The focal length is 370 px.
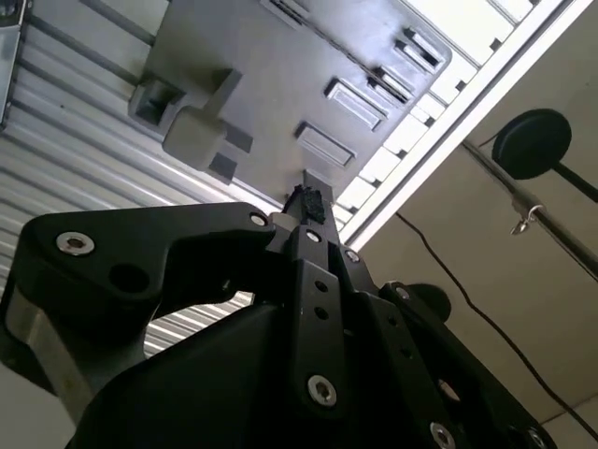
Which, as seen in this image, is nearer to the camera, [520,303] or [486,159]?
[486,159]

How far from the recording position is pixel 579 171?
1.245 meters

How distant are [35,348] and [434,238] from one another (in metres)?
1.450

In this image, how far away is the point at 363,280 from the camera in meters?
0.113

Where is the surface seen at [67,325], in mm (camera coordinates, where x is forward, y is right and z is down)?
(66, -42, 18)

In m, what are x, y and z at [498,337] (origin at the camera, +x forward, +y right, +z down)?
(1.742, 0.953, 0.538)

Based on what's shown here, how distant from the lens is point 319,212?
147 mm

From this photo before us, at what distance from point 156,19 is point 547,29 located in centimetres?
32.5

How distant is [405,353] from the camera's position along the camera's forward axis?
83 millimetres

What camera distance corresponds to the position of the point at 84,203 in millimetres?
398

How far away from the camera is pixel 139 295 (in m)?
0.066

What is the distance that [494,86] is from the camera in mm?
331

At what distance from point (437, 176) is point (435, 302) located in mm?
620

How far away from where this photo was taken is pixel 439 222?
1358 millimetres

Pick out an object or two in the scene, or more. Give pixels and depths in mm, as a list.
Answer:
- tray (280, 84): 324 mm

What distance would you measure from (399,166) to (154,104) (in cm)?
24.0

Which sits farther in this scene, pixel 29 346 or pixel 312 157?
pixel 312 157

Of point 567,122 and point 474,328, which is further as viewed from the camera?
point 474,328
